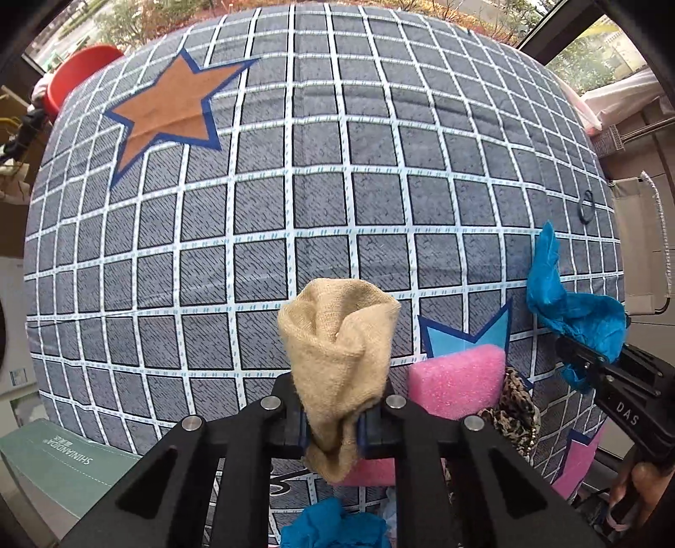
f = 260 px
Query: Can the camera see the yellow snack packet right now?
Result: no
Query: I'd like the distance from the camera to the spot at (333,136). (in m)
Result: It's roughly 0.177 m from the lens.
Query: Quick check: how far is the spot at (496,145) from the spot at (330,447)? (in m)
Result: approx 0.290 m
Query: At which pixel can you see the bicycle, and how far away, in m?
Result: I don't see a bicycle.
